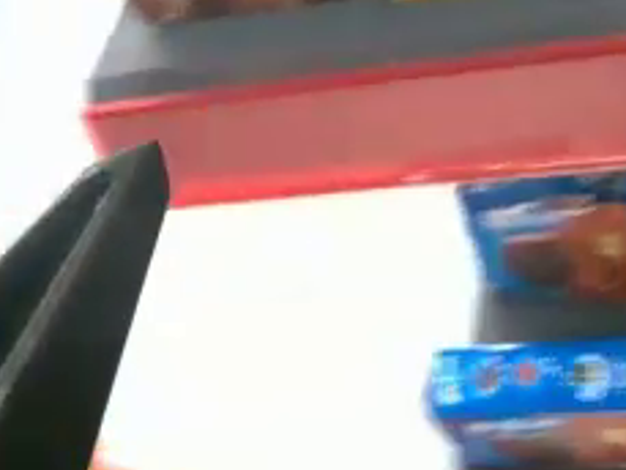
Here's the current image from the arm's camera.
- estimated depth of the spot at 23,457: 90 mm.
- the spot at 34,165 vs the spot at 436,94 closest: The spot at 436,94.
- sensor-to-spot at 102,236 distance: 108 mm.
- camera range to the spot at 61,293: 99 mm.
